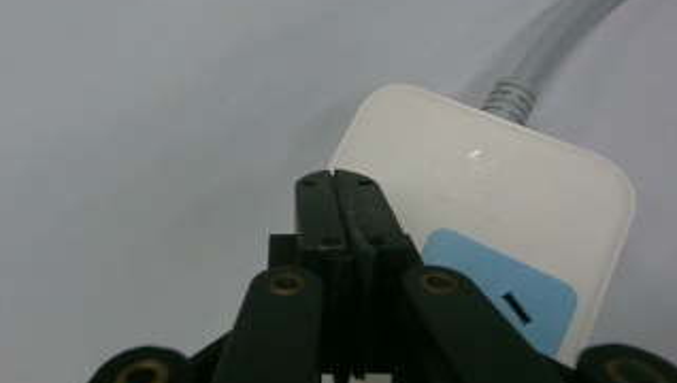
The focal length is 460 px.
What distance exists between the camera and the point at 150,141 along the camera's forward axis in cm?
16.6

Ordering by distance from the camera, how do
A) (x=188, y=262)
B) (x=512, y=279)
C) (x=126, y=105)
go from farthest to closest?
(x=126, y=105)
(x=188, y=262)
(x=512, y=279)

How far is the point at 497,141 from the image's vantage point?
0.398 feet

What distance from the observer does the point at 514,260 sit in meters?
0.112

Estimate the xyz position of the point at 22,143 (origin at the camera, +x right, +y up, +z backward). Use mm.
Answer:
(-126, 19, -172)

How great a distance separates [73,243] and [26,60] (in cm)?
8.9

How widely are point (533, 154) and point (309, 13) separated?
10.1cm

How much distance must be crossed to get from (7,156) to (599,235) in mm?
201

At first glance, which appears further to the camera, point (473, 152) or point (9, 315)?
point (9, 315)

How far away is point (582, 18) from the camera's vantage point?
162mm

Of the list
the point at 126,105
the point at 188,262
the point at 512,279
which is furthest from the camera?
the point at 126,105

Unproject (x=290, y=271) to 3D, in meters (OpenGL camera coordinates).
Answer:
(-0.008, -0.013, -0.074)

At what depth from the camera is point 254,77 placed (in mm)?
170

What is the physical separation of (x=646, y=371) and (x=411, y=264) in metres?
0.033

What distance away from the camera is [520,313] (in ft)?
0.356

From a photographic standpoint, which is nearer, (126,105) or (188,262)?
(188,262)

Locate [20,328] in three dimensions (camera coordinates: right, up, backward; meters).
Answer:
(-0.109, -0.047, -0.150)

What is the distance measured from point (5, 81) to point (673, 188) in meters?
0.247

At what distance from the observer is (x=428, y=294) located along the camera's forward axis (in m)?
0.070

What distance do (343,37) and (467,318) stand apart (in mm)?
130

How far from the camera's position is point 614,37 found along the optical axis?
6.30 inches

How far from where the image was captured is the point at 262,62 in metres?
0.171

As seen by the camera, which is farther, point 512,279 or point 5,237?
point 5,237
